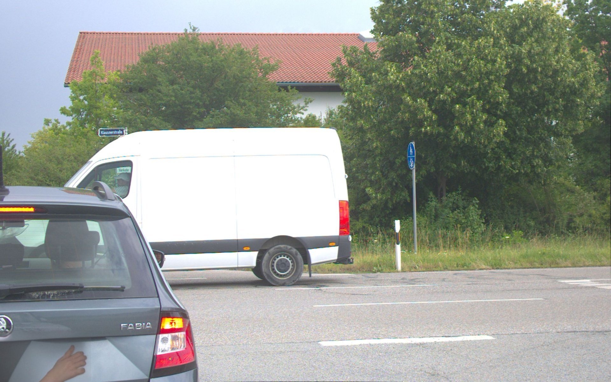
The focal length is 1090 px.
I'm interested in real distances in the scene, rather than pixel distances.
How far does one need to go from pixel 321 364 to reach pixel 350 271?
29.1 ft

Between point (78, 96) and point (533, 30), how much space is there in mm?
19302

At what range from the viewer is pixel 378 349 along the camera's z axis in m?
9.88

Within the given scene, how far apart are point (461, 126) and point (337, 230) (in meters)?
12.5

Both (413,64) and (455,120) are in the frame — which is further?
(413,64)

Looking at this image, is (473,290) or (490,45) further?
(490,45)

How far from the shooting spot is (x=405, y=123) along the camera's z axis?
29579 millimetres

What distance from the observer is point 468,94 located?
28902mm

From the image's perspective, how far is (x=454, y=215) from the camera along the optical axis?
29693mm

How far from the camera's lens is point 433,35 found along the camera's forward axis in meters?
30.7

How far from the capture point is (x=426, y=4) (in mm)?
30719

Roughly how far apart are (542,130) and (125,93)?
14.2m

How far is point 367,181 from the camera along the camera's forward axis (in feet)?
59.4

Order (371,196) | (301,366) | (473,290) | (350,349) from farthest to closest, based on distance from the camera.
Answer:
1. (371,196)
2. (473,290)
3. (350,349)
4. (301,366)

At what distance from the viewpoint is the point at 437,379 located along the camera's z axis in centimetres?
834

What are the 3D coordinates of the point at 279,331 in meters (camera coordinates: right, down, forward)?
(-0.24, 1.49, 11.33)

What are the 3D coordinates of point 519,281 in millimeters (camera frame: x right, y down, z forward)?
(3679, 1591, 18594)

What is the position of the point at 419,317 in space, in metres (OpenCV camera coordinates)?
(1.34, 1.49, 12.55)

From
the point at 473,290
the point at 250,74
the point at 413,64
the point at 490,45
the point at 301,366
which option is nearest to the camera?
the point at 301,366

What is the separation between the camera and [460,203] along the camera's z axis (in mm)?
29617

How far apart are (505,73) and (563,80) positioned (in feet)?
6.93

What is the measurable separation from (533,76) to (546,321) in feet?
61.3

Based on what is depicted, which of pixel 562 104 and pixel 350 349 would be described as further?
pixel 562 104
